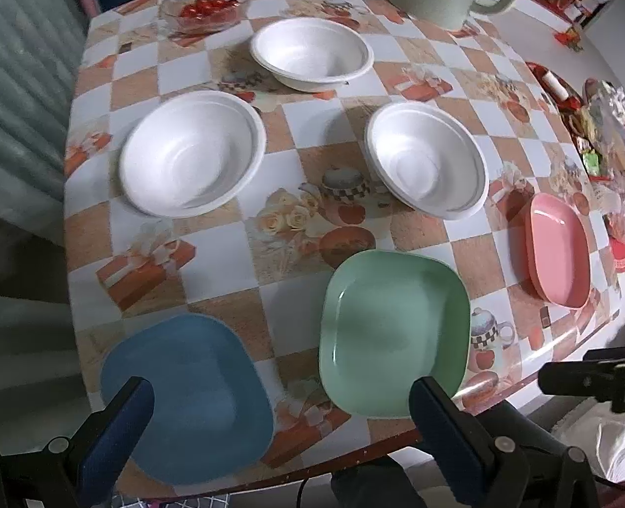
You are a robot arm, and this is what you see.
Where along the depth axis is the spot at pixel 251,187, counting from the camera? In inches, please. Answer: 11.2 inches.
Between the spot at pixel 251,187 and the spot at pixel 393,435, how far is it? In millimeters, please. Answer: 276 millimeters.
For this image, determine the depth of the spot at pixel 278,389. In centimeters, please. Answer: 24.8 centimeters.
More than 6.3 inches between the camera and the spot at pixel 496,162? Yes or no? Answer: Yes.
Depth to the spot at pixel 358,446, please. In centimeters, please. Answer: 24.5 centimeters.
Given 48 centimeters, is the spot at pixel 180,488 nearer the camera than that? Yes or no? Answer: Yes.
